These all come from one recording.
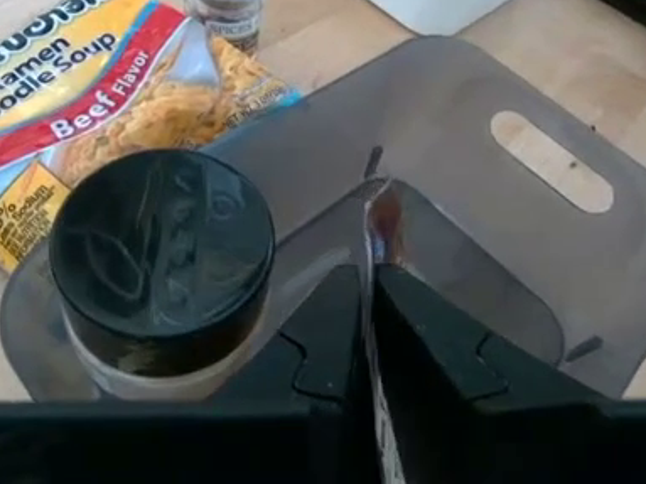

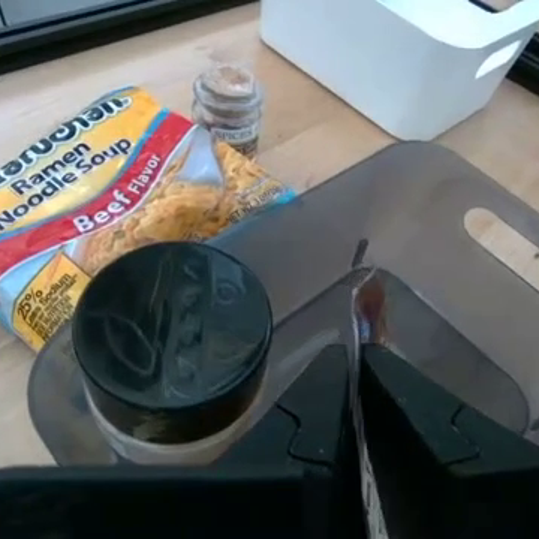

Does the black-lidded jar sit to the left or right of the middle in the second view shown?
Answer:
left
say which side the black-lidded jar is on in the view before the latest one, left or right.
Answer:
left
